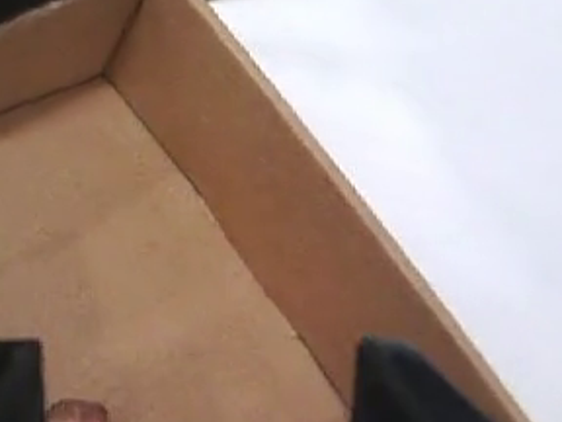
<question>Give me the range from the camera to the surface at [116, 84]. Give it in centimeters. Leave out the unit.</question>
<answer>26.5</answer>
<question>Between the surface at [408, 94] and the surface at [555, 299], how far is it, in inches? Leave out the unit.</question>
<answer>3.0</answer>
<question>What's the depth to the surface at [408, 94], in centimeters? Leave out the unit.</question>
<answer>31.7</answer>
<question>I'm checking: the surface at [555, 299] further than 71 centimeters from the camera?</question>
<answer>No</answer>
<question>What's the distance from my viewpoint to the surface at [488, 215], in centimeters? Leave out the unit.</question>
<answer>30.6</answer>
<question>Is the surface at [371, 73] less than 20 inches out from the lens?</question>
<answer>Yes</answer>
